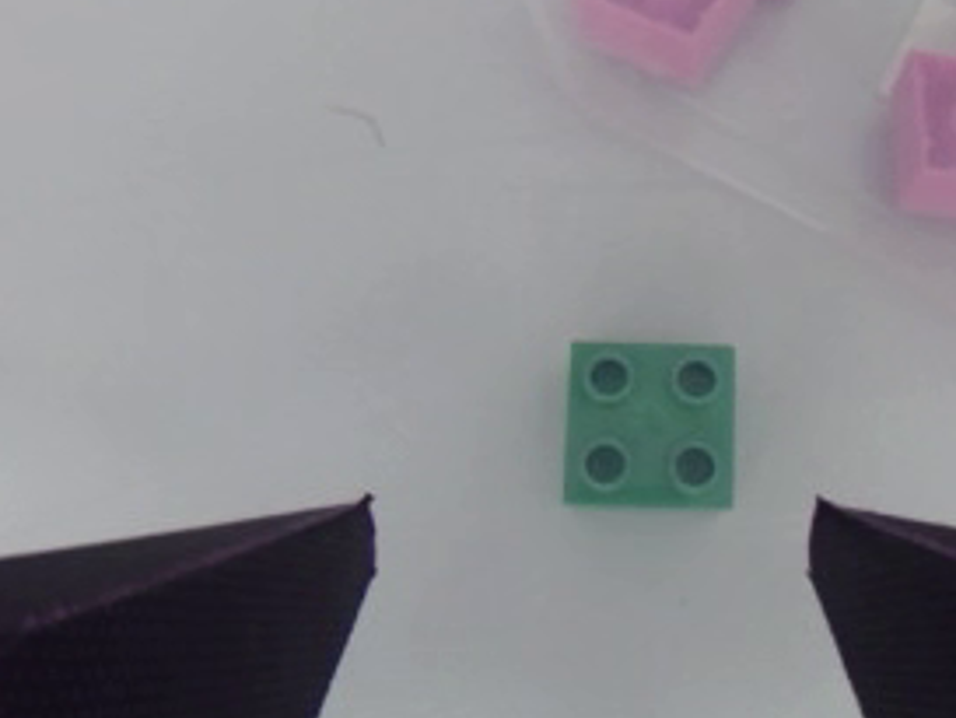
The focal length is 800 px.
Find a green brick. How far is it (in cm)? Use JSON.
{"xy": [653, 390], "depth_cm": 14.6}
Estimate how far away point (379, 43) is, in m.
0.194
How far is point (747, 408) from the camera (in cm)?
16.5
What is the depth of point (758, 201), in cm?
17.8
